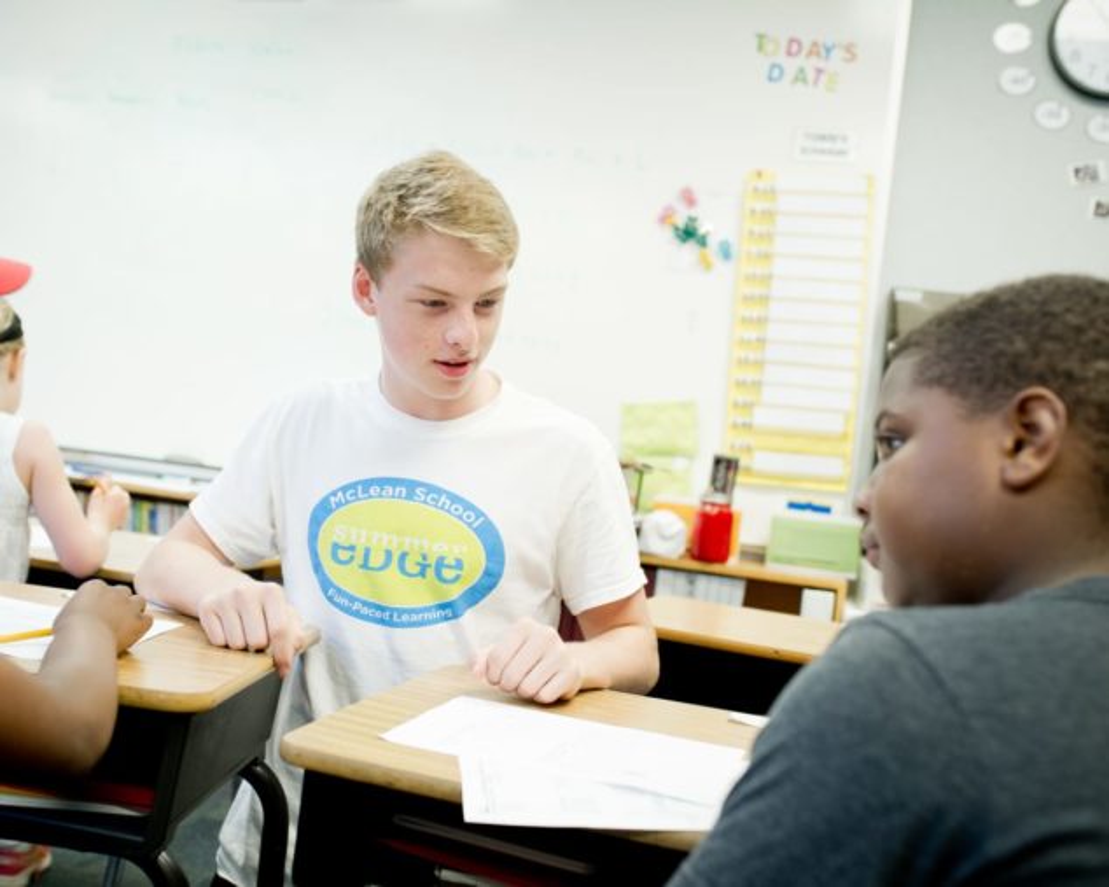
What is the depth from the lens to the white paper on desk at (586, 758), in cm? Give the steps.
Edges: (382, 735), (728, 794)
Real span parallel to the image plane ≈ 31.7 cm
Span in the image = √((728 - 382)² + (794 - 735)²) = 351 px
Focal length ≈ 1000 px
Distance = focal length × real span / span in the image = 1000 × 31.7 / 351 = 90.3 cm
